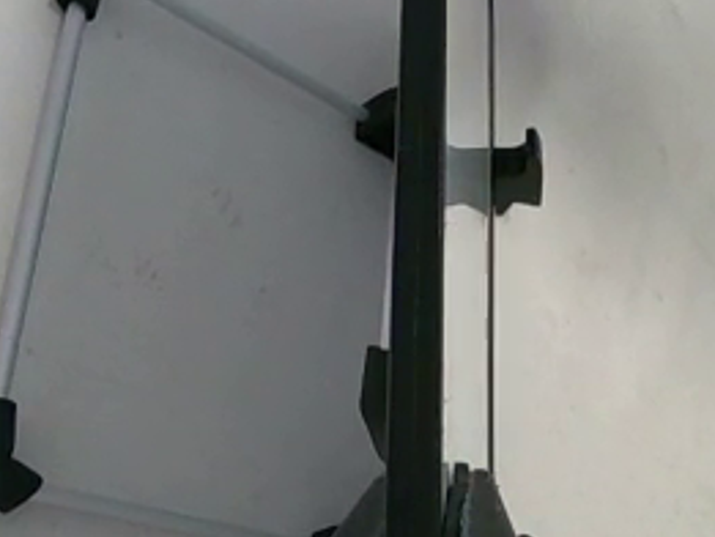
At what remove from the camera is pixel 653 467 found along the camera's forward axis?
0.419 m

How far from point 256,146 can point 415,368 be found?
0.238m

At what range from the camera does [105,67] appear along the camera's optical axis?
31.2 centimetres

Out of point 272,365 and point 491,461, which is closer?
point 272,365

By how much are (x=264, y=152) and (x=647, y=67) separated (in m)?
0.259

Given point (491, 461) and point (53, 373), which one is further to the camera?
point (491, 461)

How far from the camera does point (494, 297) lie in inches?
15.32

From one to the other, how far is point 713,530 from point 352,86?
23.4 centimetres

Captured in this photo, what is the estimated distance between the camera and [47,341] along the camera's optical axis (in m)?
0.272

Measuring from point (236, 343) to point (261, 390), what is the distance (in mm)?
15

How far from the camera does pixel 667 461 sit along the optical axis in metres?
0.426

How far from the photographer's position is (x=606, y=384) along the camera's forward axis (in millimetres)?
416

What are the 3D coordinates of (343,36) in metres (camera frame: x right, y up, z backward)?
(-0.004, 0.079, -0.384)

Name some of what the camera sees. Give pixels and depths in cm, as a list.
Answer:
- whiteboard (220, 253): 31.6 cm

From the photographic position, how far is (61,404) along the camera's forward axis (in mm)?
268

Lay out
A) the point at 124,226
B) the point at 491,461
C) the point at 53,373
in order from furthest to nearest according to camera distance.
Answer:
the point at 491,461 → the point at 124,226 → the point at 53,373

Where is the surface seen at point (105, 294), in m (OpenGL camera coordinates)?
(-0.064, -0.007, -0.287)

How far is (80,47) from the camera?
12.21 inches
